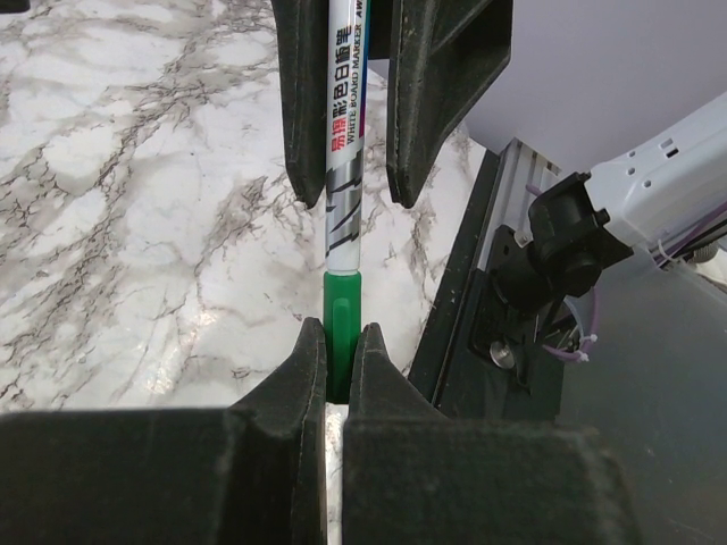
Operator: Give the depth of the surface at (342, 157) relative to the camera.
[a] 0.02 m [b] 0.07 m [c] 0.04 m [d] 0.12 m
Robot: [d] 0.12 m
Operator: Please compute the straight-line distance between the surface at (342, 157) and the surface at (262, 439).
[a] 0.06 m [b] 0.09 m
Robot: [b] 0.09 m
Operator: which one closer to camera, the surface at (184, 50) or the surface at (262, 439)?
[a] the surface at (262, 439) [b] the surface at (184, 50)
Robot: [a] the surface at (262, 439)
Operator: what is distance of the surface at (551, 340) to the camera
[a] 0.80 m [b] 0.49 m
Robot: [b] 0.49 m
